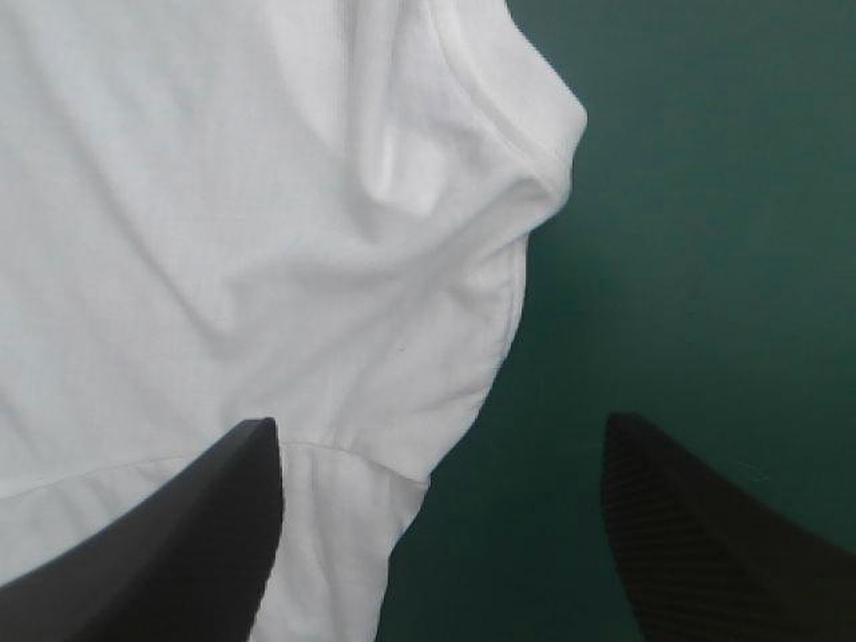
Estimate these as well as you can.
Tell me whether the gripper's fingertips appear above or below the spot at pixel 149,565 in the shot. The gripper's fingertips appear above the spot at pixel 149,565 in the shot.
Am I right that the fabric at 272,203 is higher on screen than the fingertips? Yes.
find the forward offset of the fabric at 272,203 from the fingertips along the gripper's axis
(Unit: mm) 135 mm forward.
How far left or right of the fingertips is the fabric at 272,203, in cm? Roughly 5.9 cm left for the fabric at 272,203.
